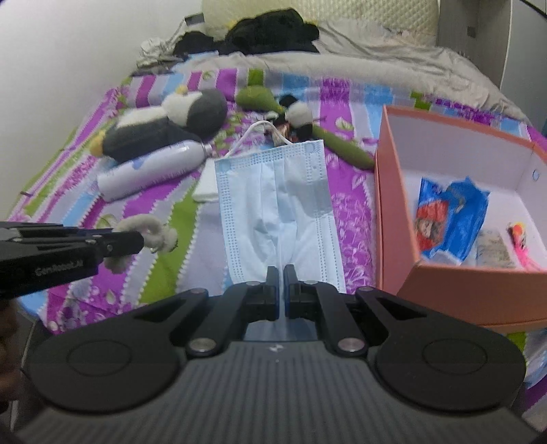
How far is the pale blue face mask seen at (277, 208) from me, looking through this camera? The pale blue face mask seen at (277, 208) appears at a camera distance of 19.4cm.
Roughly how much farther back than point (381, 359) is the blue packet seen at (451, 219)? Subtracting the depth of point (381, 359) from that of the blue packet seen at (451, 219) gives 22.6cm.
Which has more distance from the camera: point (429, 106) or point (145, 43)? From the camera's viewpoint, the farther of point (145, 43) and point (429, 106) is point (145, 43).
Depth to point (146, 316), please. Along the camera's viewing axis, point (146, 316) is 7.3cm out.
Is point (375, 301) located more distant from the camera compared to point (129, 39)? no
How far is point (315, 14) to the pale blue face mask seen at (277, 208)? A string stretched from point (315, 14) to the pale blue face mask seen at (277, 208) would measure 196.9cm.
Range to point (315, 14)? The distance between the lens and point (315, 14) is 145.0cm.
